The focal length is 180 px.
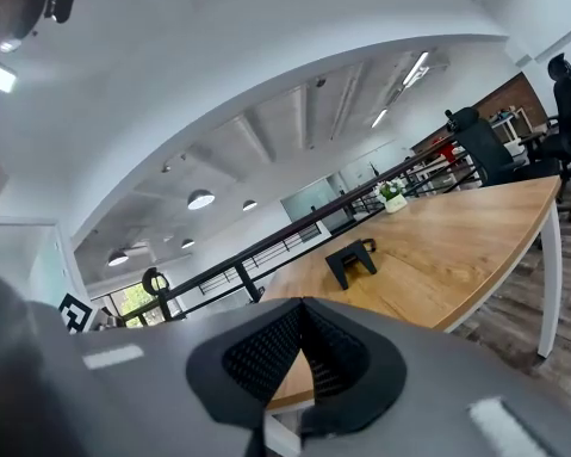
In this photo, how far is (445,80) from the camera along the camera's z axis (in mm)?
2610

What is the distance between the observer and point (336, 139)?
242.07 inches

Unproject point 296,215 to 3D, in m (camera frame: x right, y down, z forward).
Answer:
(0.417, -0.511, 7.039)

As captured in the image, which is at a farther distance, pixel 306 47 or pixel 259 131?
pixel 259 131

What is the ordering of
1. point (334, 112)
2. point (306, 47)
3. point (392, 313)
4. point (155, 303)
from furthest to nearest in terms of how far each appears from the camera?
point (334, 112) > point (155, 303) > point (306, 47) > point (392, 313)

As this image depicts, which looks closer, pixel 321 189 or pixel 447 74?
pixel 447 74

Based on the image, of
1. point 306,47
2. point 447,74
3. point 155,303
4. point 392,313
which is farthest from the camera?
point 447,74

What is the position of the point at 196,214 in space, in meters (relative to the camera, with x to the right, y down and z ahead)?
(-3.323, -0.487, 6.387)

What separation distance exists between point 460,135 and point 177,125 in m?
2.37

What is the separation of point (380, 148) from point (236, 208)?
5637 mm

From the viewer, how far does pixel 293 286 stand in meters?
0.73

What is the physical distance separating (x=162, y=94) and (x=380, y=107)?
625.1cm

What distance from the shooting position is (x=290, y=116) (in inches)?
165.73

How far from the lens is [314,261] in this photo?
92.9cm

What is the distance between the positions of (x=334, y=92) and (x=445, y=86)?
298.6 cm

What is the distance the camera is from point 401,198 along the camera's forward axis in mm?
891

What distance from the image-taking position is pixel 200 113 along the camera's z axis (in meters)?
1.28

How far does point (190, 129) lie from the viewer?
1.36m

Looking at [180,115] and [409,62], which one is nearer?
[180,115]

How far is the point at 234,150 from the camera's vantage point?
15.249 feet

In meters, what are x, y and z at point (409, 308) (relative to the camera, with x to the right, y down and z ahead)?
(0.218, 0.149, 0.270)

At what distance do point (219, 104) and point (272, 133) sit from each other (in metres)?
3.78

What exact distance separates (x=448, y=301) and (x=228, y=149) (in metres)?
5.08
